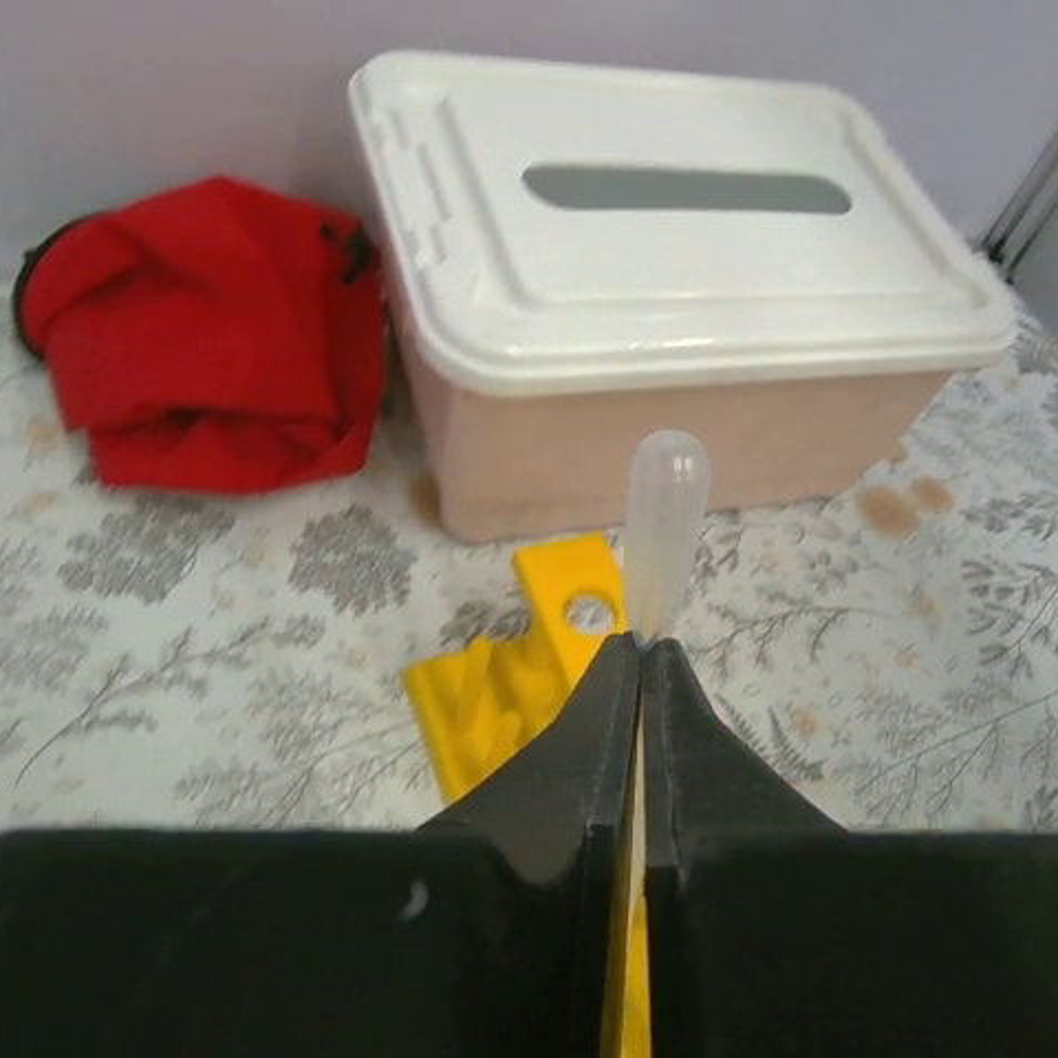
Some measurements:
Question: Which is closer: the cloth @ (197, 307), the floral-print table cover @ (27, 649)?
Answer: The floral-print table cover is in front.

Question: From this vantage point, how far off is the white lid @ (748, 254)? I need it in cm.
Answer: About 42.5 cm.

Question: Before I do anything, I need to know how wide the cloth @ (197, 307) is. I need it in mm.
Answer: 155 mm

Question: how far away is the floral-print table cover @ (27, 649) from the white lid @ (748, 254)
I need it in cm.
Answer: They're about 35.0 cm apart.

